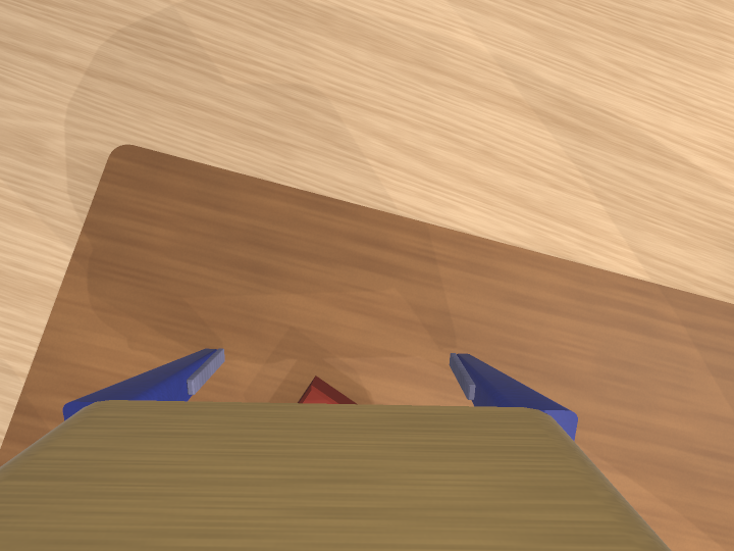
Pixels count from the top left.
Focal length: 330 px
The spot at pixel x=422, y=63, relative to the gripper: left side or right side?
right
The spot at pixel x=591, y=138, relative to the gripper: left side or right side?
right
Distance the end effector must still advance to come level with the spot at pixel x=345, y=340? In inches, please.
~0.2 inches
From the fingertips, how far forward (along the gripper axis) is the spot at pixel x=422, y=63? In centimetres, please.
~5.2 centimetres
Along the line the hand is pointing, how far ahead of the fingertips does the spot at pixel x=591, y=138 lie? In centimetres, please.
~4.5 centimetres
